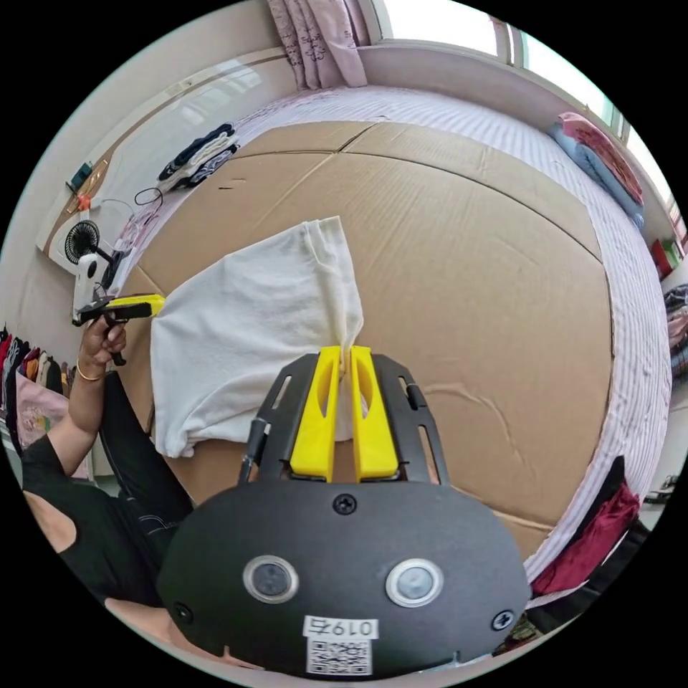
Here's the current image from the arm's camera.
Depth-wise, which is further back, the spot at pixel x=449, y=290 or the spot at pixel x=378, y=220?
The spot at pixel x=378, y=220 sits farther back.
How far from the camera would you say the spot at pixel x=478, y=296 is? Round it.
I'd estimate 25 cm.
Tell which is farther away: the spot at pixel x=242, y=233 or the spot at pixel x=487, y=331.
The spot at pixel x=242, y=233 is the more distant one.
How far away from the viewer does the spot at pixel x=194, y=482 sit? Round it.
It's about 27 cm away.
